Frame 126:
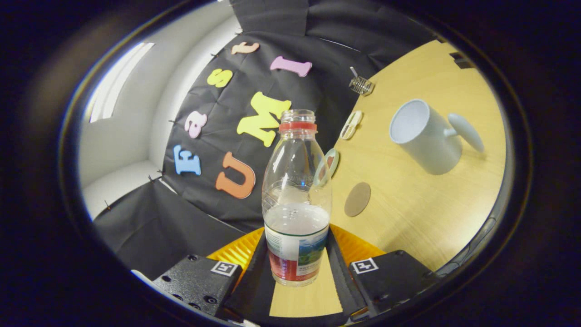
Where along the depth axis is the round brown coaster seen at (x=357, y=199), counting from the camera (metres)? 0.367
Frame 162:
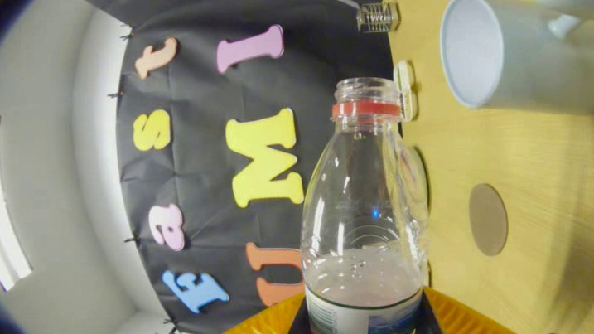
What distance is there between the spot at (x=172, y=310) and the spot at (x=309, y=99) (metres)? 1.467
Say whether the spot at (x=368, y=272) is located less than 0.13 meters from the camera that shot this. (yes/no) yes
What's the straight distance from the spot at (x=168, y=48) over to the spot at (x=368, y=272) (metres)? 1.355
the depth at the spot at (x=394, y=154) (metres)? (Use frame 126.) 0.307
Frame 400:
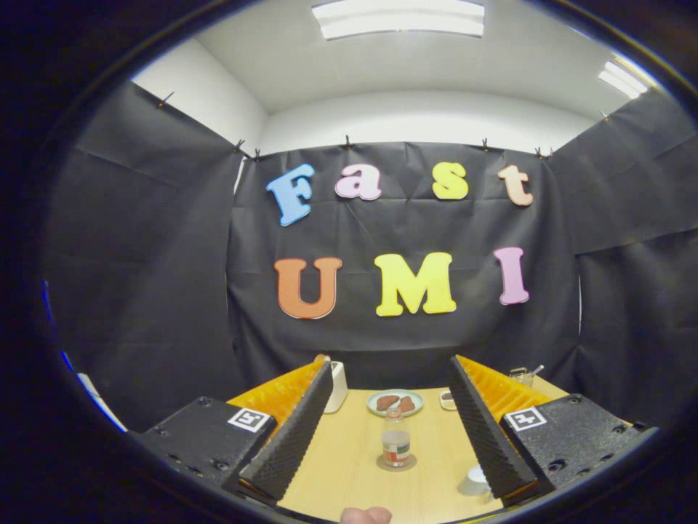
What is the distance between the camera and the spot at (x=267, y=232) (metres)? 1.151
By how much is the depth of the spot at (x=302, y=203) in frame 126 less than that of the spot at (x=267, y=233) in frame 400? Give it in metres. 1.044
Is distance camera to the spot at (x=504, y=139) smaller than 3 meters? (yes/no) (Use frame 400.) yes
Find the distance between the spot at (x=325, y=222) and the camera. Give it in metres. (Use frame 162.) 0.106
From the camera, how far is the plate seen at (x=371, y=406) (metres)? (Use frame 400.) 0.648
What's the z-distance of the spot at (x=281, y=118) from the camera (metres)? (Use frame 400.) 1.781
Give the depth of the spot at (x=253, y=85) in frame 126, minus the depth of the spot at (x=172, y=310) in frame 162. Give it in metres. -0.396
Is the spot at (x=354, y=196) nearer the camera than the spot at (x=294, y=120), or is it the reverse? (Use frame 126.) spot at (x=294, y=120)
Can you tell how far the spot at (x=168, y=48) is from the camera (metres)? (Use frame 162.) 1.059
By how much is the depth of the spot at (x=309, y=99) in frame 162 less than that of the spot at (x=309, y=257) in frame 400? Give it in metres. 0.158
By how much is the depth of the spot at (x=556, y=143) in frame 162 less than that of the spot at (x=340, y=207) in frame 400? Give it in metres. 0.966
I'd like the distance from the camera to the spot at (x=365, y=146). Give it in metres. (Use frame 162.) 0.106
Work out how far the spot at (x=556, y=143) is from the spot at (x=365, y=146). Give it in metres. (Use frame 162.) 0.185
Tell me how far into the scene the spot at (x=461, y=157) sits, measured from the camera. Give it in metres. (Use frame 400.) 1.097
